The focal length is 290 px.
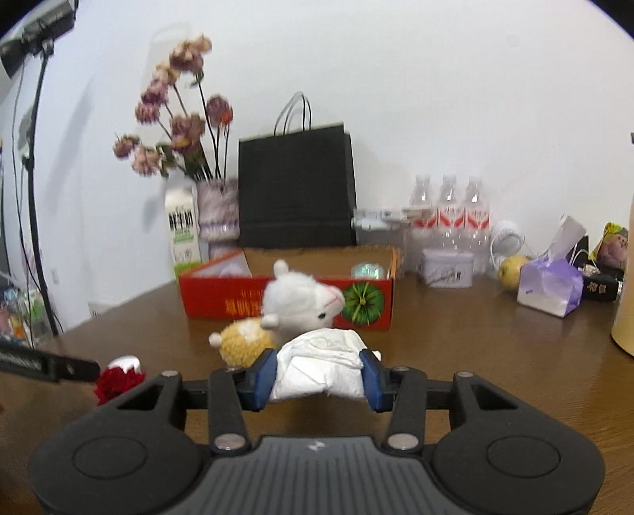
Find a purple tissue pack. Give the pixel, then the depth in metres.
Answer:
[550, 285], 0.354 metres

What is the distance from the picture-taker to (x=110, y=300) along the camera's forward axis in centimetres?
101.6

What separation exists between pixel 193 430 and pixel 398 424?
20.0 centimetres

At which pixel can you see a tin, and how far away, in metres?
[446,267], 0.518 metres

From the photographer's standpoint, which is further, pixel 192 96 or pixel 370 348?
pixel 192 96

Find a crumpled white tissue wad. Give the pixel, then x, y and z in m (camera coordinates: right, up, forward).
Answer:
(321, 366), at (0.001, -0.033, 0.119)

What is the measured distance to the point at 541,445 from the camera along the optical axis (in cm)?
4.3

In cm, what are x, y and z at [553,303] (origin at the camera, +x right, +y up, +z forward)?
(36.7, -2.7, 35.0)

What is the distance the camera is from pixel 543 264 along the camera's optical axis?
36.8cm

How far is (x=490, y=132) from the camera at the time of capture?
1.723ft

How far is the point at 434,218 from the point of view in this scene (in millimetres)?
575

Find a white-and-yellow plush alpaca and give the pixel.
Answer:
(293, 307)

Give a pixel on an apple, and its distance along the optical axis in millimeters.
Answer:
[511,269], 447 millimeters

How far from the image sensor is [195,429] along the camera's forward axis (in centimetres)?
20.3

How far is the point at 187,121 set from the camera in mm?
497

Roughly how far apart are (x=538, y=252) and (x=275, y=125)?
72.3 cm

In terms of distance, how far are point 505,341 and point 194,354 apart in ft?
1.245

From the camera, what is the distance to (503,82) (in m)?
0.470

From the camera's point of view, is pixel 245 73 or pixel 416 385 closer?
pixel 416 385

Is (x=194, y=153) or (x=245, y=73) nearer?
(x=194, y=153)

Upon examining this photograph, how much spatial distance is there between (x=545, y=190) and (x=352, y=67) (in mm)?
552

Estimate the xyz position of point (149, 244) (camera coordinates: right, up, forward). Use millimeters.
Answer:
(-567, 141, 869)
